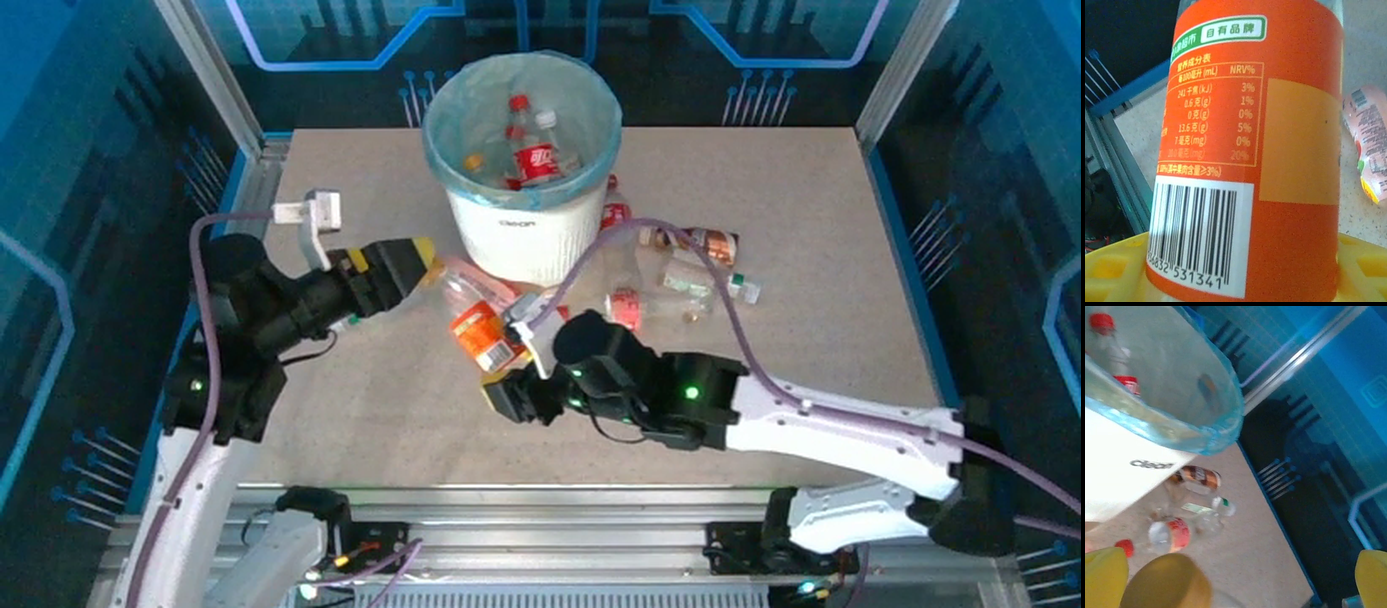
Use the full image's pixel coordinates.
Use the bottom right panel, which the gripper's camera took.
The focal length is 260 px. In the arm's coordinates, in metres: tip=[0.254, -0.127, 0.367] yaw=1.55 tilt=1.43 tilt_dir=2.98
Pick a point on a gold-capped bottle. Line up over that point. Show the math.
Gold-capped bottle: pixel (1163, 593)
Where the gripper would land: (1174, 597)
Gap right in the image ~ -0.002 m
Gap up in the image ~ 0.004 m
Image right, in the arm's axes = (cos(yaw), sin(yaw)) = (cos(1.55), sin(1.55)) = (0.021, 1.000)
Image up, in the arm's axes = (-sin(yaw), cos(yaw)) = (-1.000, 0.021)
Move = gap right * image right + gap up * image up = -0.002 * (0.021, 1.000) + 0.004 * (-1.000, 0.021) = (-0.004, -0.002) m
New position = tip + move = (0.254, -0.127) + (-0.004, -0.002) = (0.250, -0.129) m
Distance to move = sqrt((-0.004)**2 + (-0.002)**2) = 0.004 m
Lined up already (within 0.02 m)? 0.004 < 0.02, so yes
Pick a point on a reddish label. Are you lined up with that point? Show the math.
Reddish label: pixel (1171, 534)
Where the gripper would land: (1174, 597)
Gap right in the image ~ 0.119 m
Gap up in the image ~ 0.232 m
Image right, in the arm's axes = (cos(yaw), sin(yaw)) = (cos(1.55), sin(1.55)) = (0.021, 1.000)
Image up, in the arm's axes = (-sin(yaw), cos(yaw)) = (-1.000, 0.021)
Move = gap right * image right + gap up * image up = 0.119 * (0.021, 1.000) + 0.232 * (-1.000, 0.021) = (-0.230, 0.124) m
New position = tip + move = (0.254, -0.127) + (-0.230, 0.124) = (0.024, -0.003) m
Distance to move = sqrt((-0.230)**2 + 0.124**2) = 0.261 m
Lined up (within 0.02 m)? 0.261 >= 0.02, so no
